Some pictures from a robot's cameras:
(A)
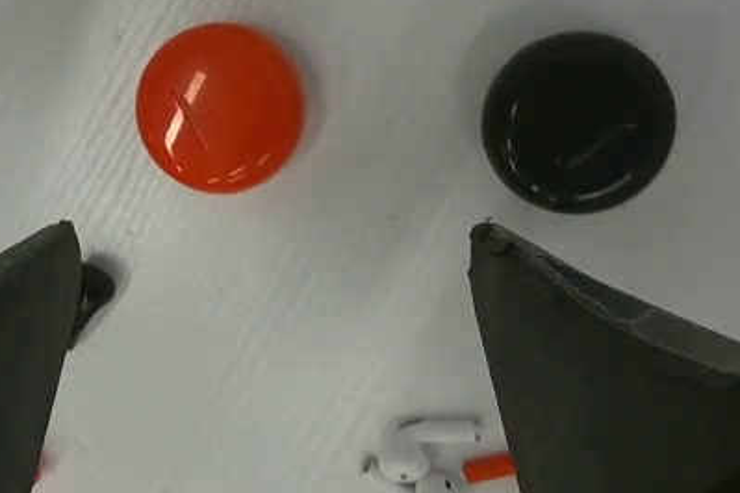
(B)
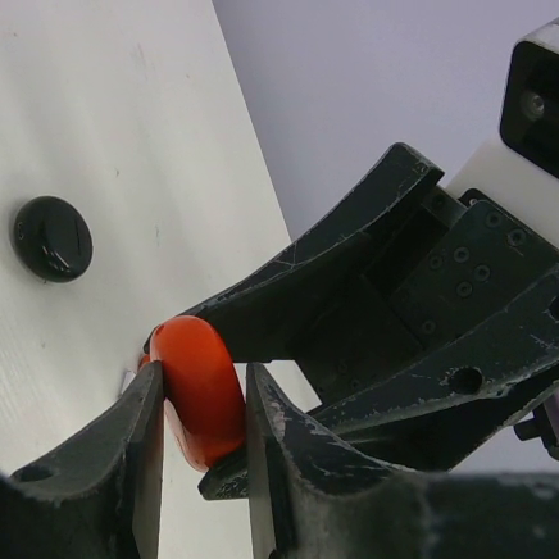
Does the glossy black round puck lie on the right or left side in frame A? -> right
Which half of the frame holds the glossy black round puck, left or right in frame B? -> left
